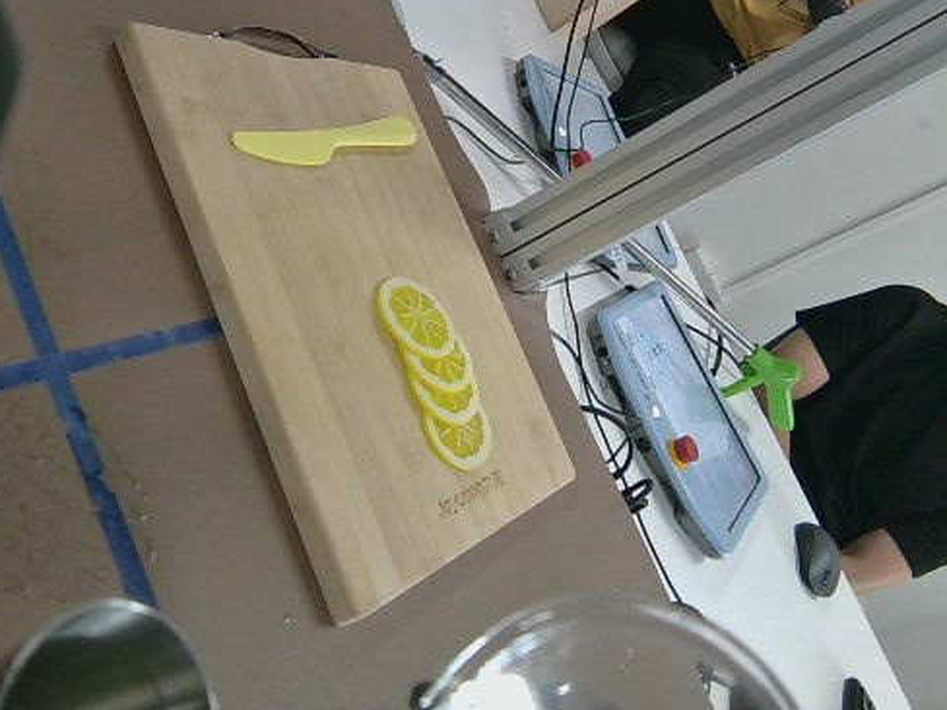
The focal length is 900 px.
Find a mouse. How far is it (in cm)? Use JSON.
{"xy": [819, 563], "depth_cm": 118.1}
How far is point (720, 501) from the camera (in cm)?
100.9
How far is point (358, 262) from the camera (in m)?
0.54
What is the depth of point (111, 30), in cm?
48.9
